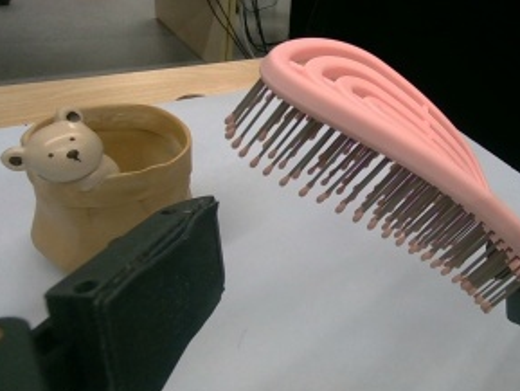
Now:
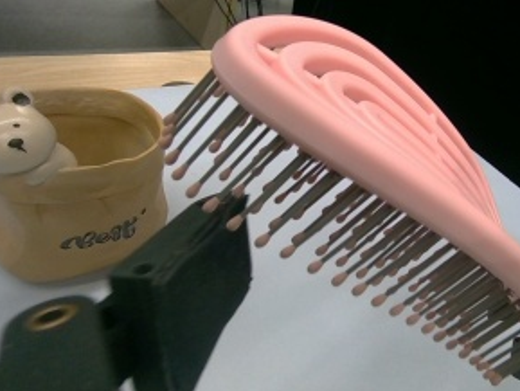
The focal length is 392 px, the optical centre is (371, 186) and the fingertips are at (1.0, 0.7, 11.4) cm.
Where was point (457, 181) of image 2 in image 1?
[449, 156]
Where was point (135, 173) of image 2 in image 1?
[168, 177]
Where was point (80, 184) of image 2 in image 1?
[123, 189]
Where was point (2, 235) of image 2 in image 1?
[58, 238]
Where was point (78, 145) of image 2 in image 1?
[115, 155]
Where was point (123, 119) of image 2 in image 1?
[151, 131]
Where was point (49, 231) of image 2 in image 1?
[98, 232]
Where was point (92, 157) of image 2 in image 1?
[128, 165]
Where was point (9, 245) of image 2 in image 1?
[64, 248]
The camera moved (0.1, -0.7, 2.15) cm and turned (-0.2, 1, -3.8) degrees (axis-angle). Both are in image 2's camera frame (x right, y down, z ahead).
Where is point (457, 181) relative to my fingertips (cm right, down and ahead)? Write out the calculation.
Same point in image 1: (449, 156)
Lens distortion: small
Corrected for the turn = (449, 156) rotated by (0.2, -1, 3.8) degrees = (444, 160)
Parallax in y = 160 − 181 = -21 px
Pixels from centre = 160 − 186 = -26 px
Depth = (focal length × move down − pixels from centre × move ahead) ÷ parallax = (392 × (-0.7) − (-26) × 2.15) ÷ (-21) = (-274.4 − (-55.9)) ÷ (-21) = -218.5 ÷ (-21) = 10.4 cm
Right of the camera = (x − centre x) × depth ÷ focal length = (457 − 371) × 10.4 ÷ 392 = 2.3 cm
Down from the camera = (y − centre y) × depth ÷ focal length = (181 − 186) × 10.4 ÷ 392 = -0.1 cm
Offset = (right, down, depth) − fingertips = (2.3, -0.1, 10.4) − (1.0, 0.7, 11.4) = (1.3, -0.8, -1.0) cm
Between the fingers? maybe
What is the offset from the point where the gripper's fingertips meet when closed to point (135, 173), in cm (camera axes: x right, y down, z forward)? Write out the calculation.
Same point in image 1: (168, 177)
Lens distortion: small
Corrected for the turn = (168, 177) rotated by (0.2, -1, 3.8) degrees = (160, 162)
Parallax in x = 160 − 135 = 25 px
Pixels from centre = 160 − 371 = -211 px
Depth = (focal length × move right − pixels from centre × move ahead) ÷ parallax = (392 × 0.1 − (-211) × 2.15) ÷ 25 = (39.2 − (-453.65)) ÷ 25 = 492.85 ÷ 25 = 19.7 cm
Right of the camera = (x − centre x) × depth ÷ focal length = (135 − 371) × 19.7 ÷ 392 = -11.9 cm
Down from the camera = (y − centre y) × depth ÷ focal length = (173 − 186) × 19.7 ÷ 392 = -0.7 cm
Offset = (right, down, depth) − fingertips = (-11.9, -0.7, 19.7) − (1.0, 0.7, 11.4) = (-12.9, -1.4, 8.3) cm
Between the fingers? no
